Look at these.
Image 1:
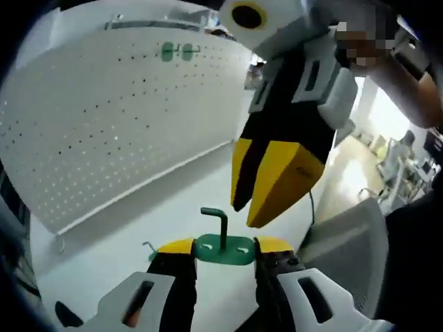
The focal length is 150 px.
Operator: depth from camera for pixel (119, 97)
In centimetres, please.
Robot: 21.4cm.
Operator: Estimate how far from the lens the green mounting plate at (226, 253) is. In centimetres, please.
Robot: 8.5cm.
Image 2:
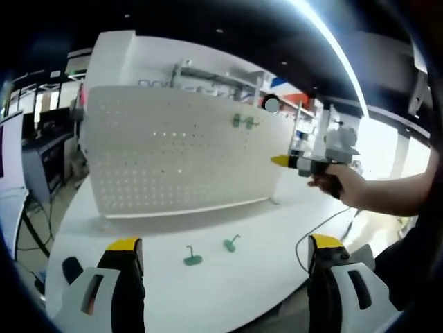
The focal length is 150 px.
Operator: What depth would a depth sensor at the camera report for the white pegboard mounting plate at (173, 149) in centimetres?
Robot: 37.0cm.
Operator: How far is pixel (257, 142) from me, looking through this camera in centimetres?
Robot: 50.1cm.
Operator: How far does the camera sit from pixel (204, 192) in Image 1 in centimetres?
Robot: 36.7cm.
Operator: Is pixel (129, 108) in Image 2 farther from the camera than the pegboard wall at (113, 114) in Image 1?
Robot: Yes.
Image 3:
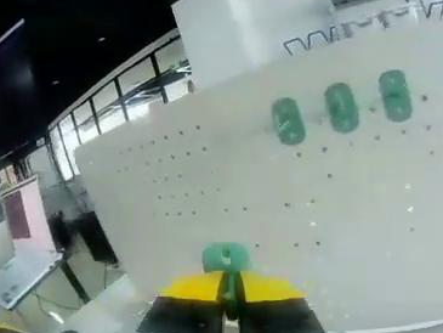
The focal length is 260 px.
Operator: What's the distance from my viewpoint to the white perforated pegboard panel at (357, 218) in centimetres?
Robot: 23.0cm.
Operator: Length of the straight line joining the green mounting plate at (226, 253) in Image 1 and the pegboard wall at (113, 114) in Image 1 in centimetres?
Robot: 29.3cm.
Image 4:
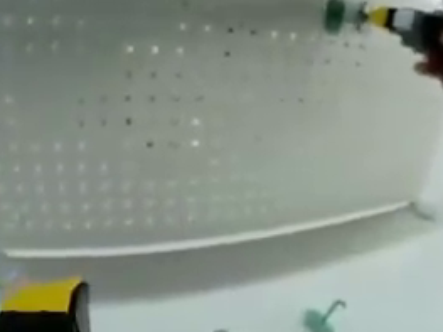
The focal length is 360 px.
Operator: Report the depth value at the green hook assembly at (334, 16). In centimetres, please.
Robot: 38.2cm.
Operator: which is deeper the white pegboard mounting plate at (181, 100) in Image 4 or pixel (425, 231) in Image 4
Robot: Pixel (425, 231) in Image 4.
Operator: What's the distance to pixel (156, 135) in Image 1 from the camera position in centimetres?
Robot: 32.7cm.
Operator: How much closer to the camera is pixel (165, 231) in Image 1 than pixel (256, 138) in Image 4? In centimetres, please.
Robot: 15.7cm.
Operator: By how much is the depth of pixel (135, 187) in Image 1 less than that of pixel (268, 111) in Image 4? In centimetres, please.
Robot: 7.5cm.
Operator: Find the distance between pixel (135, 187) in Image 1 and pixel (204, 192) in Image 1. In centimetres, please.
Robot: 18.4cm.
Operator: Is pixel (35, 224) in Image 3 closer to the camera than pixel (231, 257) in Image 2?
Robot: No.
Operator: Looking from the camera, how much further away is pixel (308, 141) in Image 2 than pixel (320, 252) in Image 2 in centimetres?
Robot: 406.1cm.
